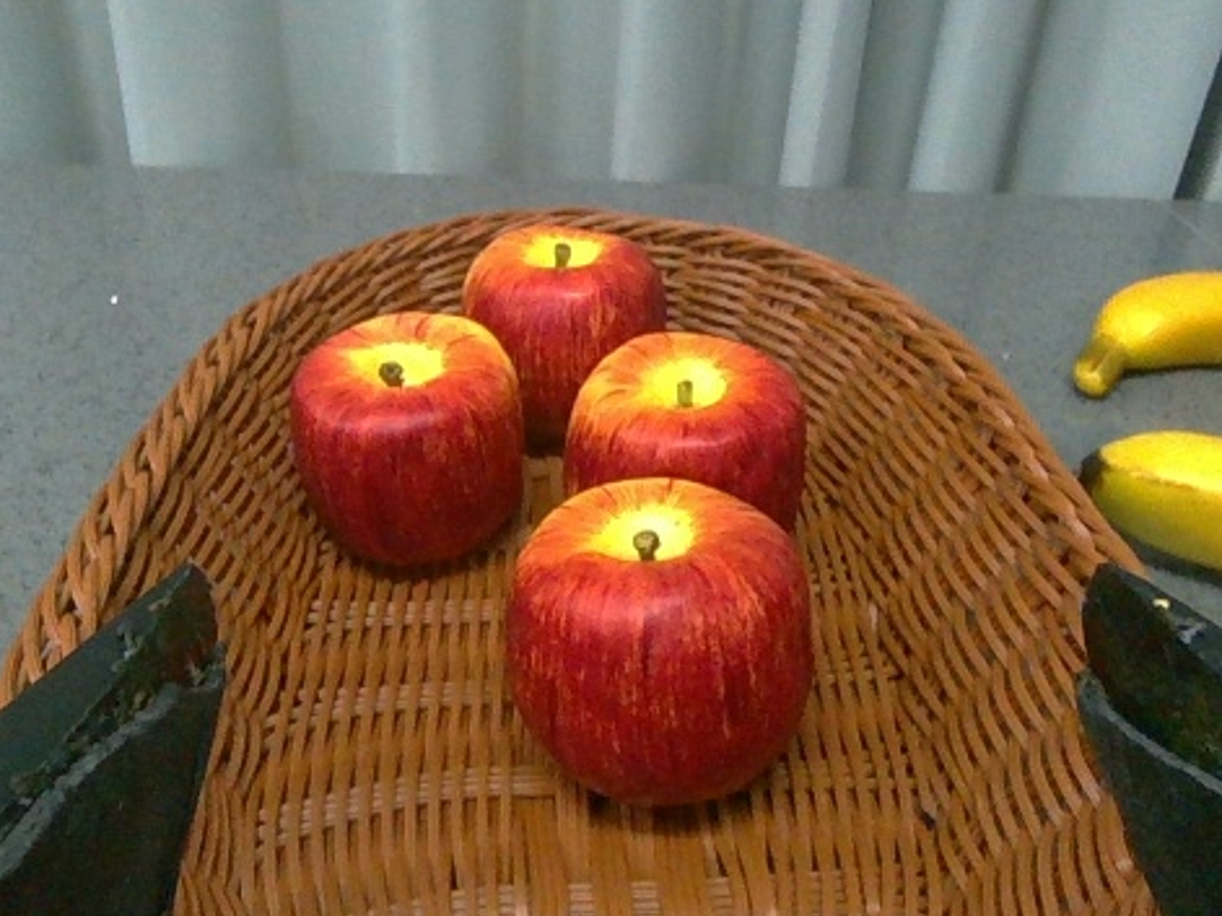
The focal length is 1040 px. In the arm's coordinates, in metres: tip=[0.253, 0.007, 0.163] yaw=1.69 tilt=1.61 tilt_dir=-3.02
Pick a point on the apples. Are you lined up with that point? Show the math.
Apples: at (662, 629)
Where the gripper would land if lowered vertically: below the picture
Offset right in the picture: about 0.019 m
Offset up in the picture: about 0.081 m
Picture right, in the arm's axes = (cos(yaw), sin(yaw)) = (cos(1.69), sin(1.69)) = (-0.119, 0.993)
Picture up, in the arm's axes = (-sin(yaw), cos(yaw)) = (-0.993, -0.119)
Move = offset right * picture right + offset up * picture up = 0.019 * (-0.119, 0.993) + 0.081 * (-0.993, -0.119) = (-0.083, 0.009) m
Goal = tip + move = (0.253, 0.007) + (-0.083, 0.009) = (0.170, 0.016) m
Length of the move = sqrt((-0.083)^2 + 0.009^2) = 0.083 m
Lined up (within 0.02 m)? 0.083 >= 0.02, so no
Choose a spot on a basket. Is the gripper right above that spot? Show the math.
Basket: at (956, 507)
Where the gripper would land if lowered vertically: below the picture
Offset right in the picture: about 0.108 m
Offset up in the picture: about 0.152 m
Picture right, in the arm's axes = (cos(yaw), sin(yaw)) = (cos(1.69), sin(1.69)) = (-0.119, 0.993)
Picture up, in the arm's axes = (-sin(yaw), cos(yaw)) = (-0.993, -0.119)
Move = offset right * picture right + offset up * picture up = 0.108 * (-0.119, 0.993) + 0.152 * (-0.993, -0.119) = (-0.164, 0.089) m
Goal = tip + move = (0.253, 0.007) + (-0.164, 0.089) = (0.089, 0.096) m
Length of the move = sqrt((-0.164)^2 + 0.089^2) = 0.187 m
Lined up (within 0.02 m)? 0.187 >= 0.02, so no
